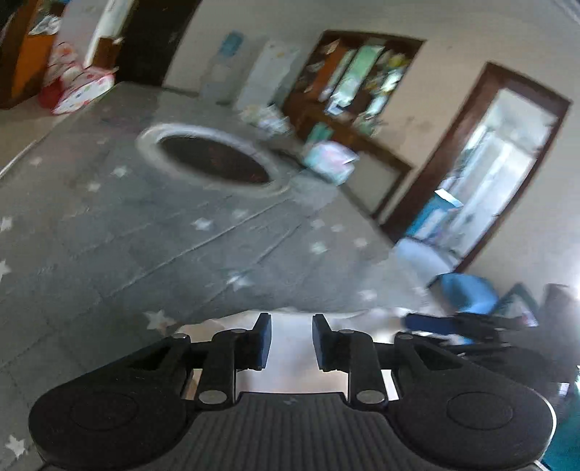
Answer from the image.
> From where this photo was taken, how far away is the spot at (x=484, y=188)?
3.21 m.
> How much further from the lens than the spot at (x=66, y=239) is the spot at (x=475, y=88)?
1.33 m.
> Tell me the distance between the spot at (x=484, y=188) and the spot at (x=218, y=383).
4.41 m.
